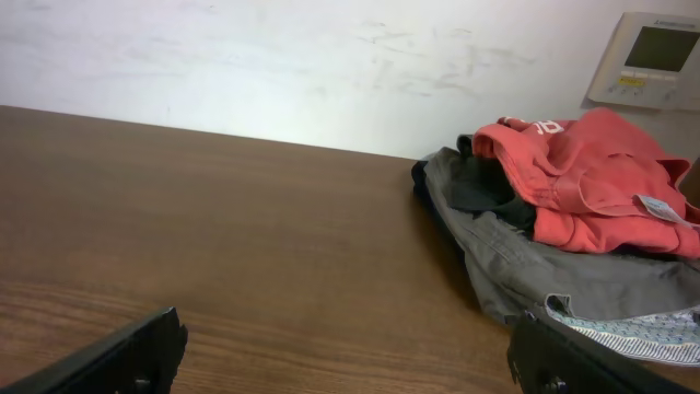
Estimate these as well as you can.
Q1. What's the depth of pixel <513, 244> in this frame? Reply in plain English.
A1. Roughly 31.5 cm.

Q2. Pixel <527, 233> from pixel <217, 373>, distance? Reply in plain English.
A2. I get 30.0 cm.

Q3. Calculate the distance from pixel <243, 78> to pixel <655, 290>. Reply in plain English.
A3. Best guess: 58.7 cm.

Q4. How much distance separates the camera from pixel <626, 53>? Reply in plain English.
A4. About 50.8 cm from the camera.

Q5. Check if pixel <655, 290> is closer to camera than pixel <243, 78>.
A5. Yes

Q6. How far apart are pixel <468, 230> and pixel <626, 53> in real space, point to point? Reply in plain English.
A6. roughly 40.5 cm

Q7. Of pixel <527, 233> and pixel <217, 373>, which lies nearer to the camera? Reply in plain English.
A7. Pretty sure it's pixel <217, 373>.

